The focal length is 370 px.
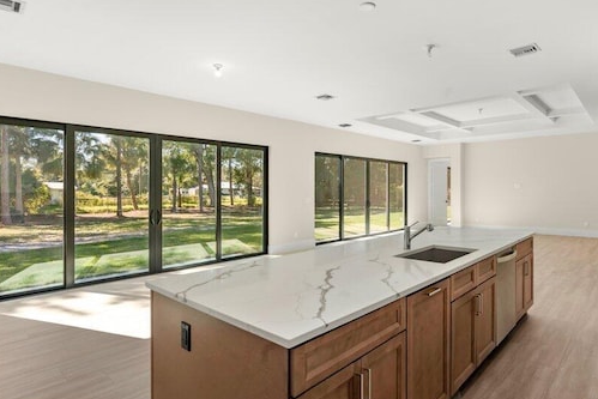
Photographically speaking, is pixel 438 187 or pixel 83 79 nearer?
pixel 83 79

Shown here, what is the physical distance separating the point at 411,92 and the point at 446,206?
6.96 m

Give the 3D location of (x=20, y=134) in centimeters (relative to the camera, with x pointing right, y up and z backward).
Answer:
(-319, 75, -455)

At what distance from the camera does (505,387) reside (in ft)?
7.24

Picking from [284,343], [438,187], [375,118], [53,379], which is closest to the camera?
[284,343]

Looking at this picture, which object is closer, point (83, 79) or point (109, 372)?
point (109, 372)

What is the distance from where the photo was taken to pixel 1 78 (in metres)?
4.35

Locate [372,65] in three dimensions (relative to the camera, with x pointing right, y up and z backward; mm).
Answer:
(843, 1527, -4136)

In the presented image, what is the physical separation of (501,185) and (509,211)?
2.54 ft

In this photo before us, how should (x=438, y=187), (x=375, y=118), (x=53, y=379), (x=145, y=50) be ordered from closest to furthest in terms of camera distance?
(x=53, y=379) < (x=145, y=50) < (x=375, y=118) < (x=438, y=187)

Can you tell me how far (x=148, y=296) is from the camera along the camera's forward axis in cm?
447

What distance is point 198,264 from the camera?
19.6 feet

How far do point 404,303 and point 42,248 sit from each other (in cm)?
472

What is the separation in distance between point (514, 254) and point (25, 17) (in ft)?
14.4

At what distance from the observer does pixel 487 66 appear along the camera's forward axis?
408cm

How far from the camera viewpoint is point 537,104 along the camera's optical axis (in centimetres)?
620

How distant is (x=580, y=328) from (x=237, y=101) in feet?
17.2

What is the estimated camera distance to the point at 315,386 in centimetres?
115

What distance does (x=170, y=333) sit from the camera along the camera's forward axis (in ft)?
5.45

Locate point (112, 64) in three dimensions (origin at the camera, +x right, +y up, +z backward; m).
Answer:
(-2.05, 1.50, -4.28)

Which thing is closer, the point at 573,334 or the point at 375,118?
the point at 573,334

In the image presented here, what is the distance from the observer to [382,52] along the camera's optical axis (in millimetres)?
3739

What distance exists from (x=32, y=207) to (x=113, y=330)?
2.17m
